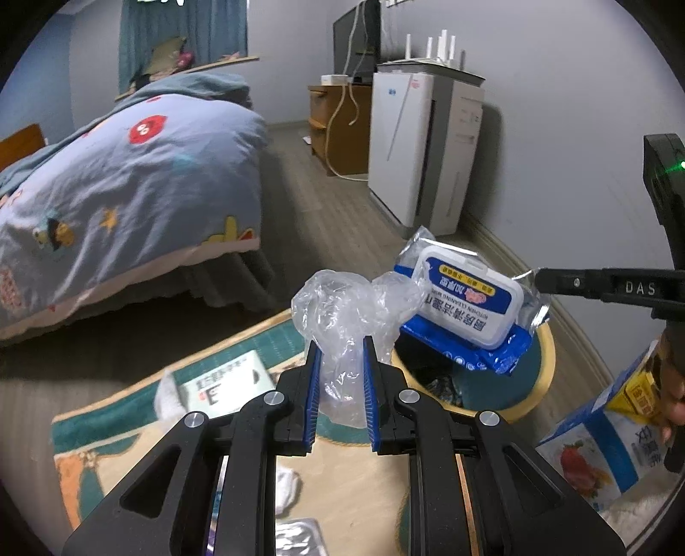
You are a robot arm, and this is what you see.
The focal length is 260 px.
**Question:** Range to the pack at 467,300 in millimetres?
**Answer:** 195 mm from the camera.

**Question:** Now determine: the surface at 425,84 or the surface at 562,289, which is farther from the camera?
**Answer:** The more distant is the surface at 425,84.

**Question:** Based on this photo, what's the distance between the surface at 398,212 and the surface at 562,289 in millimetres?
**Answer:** Approximately 801 mm.

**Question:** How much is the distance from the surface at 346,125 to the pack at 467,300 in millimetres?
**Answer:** It's about 1218 mm.

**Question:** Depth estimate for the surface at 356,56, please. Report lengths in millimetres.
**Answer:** 918 mm.

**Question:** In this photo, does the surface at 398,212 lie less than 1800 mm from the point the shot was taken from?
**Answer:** Yep.

